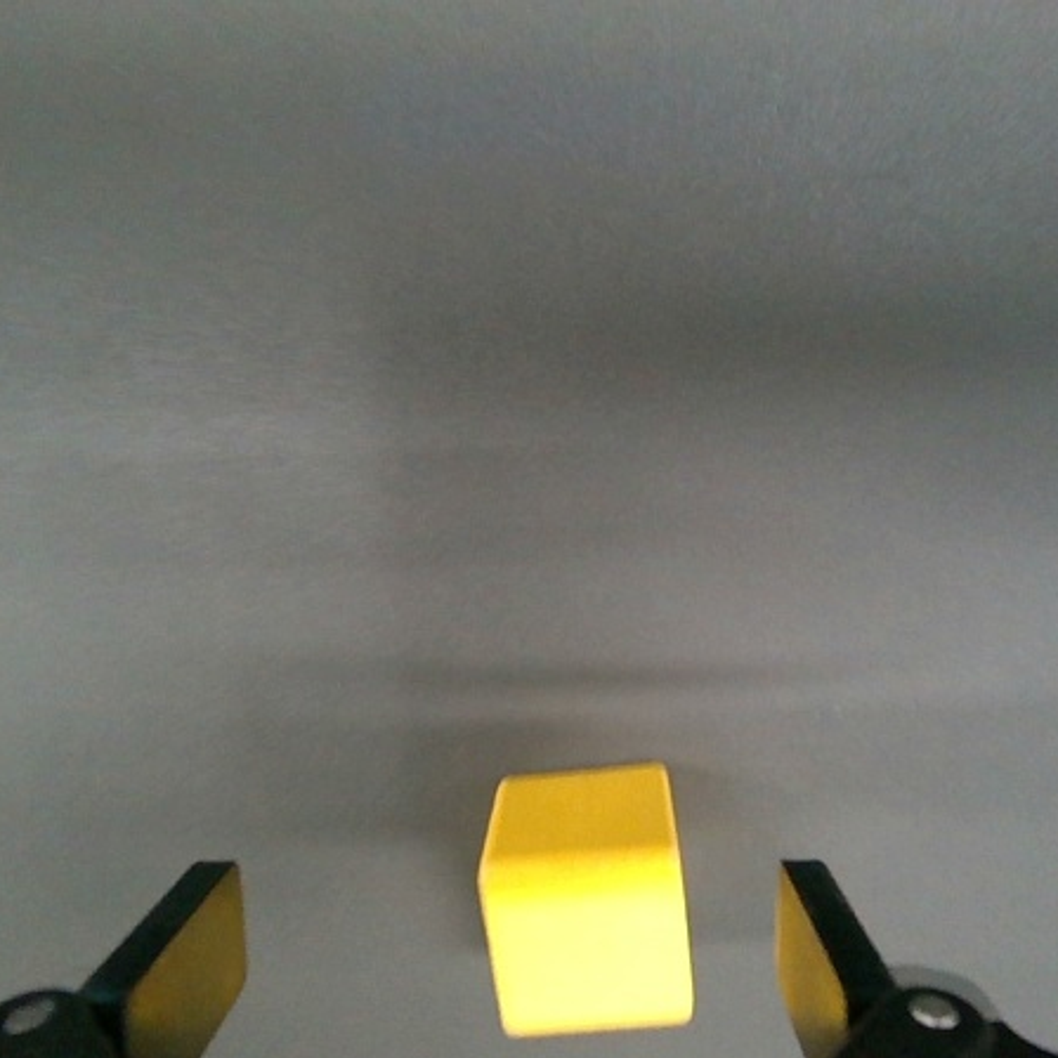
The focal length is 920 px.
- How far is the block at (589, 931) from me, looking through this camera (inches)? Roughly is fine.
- Roughly 9 inches
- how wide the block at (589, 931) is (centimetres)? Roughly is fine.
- Roughly 5 centimetres
